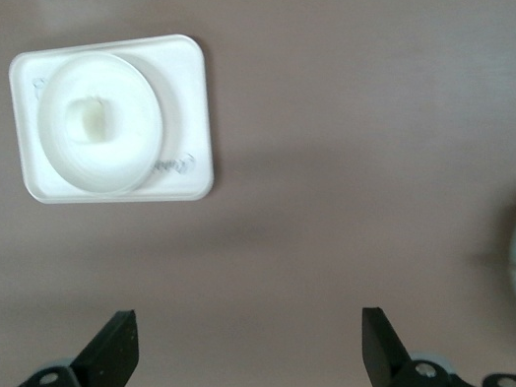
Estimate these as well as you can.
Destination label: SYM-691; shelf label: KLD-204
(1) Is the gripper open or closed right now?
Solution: The gripper is open.
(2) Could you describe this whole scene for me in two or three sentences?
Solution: A white rectangular tray with rounded corners sits at the upper left of a plain brownish-grey surface, with a round white dish-like item on it and a small pale lump in the middle. Two black gripper fingers reach in from the bottom edge. Part of another pale, curved object shows at the right edge.
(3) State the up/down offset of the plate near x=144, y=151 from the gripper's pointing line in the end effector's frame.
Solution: 2.1 inches up
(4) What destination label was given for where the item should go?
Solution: SYM-691
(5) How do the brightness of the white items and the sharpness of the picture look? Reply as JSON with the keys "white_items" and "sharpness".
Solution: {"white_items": "very bright, with little detail", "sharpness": "somewhat soft"}
